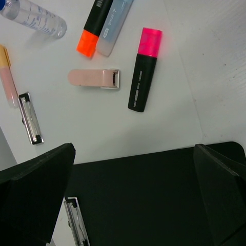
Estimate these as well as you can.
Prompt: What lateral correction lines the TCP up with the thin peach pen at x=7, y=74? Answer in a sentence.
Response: Centering the tool tip on the thin peach pen at x=7, y=74 calls for a sideways translation of 24.3 cm left.

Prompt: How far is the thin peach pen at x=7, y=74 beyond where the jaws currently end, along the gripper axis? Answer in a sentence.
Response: Along the tool axis, the thin peach pen at x=7, y=74 sits beyond the tool tip by 22.4 cm.

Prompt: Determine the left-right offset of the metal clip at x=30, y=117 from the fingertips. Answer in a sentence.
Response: To line the gripper up with the metal clip at x=30, y=117, it needs to move 20.0 cm left.

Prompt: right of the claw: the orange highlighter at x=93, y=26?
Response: No.

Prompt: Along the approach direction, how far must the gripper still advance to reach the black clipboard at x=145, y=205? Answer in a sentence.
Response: Moving straight along its axis, the tool tip reaches the level of the black clipboard at x=145, y=205 after 1.3 cm.

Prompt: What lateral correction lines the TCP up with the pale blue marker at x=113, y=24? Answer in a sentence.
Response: The TCP must translate sideways to align with the pale blue marker at x=113, y=24, by 3.1 cm left.

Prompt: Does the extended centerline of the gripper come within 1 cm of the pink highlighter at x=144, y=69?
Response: No.

